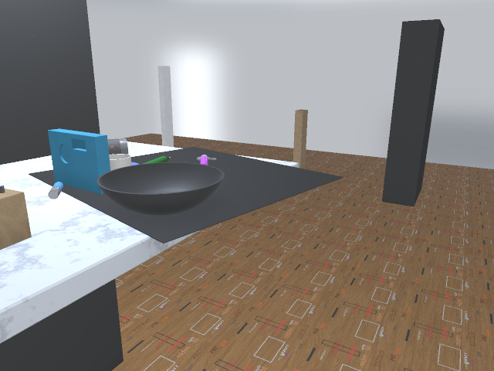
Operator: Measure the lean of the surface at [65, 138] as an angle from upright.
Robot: 0°
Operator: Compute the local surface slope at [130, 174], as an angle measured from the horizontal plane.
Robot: 60°
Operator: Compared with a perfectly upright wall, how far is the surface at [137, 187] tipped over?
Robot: 51°
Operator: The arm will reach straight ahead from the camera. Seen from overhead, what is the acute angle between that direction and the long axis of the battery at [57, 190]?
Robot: 17°
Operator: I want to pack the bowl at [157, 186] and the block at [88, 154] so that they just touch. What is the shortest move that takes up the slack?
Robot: 33 mm
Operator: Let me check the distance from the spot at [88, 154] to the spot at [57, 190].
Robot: 72 mm
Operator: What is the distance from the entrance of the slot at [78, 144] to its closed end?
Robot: 10 mm
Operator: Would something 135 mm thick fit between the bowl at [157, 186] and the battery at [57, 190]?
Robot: No
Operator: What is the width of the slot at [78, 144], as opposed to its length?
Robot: 18 mm
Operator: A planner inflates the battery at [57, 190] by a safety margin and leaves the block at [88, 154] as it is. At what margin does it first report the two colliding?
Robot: 17 mm
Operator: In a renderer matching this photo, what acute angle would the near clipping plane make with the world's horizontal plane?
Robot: 74°
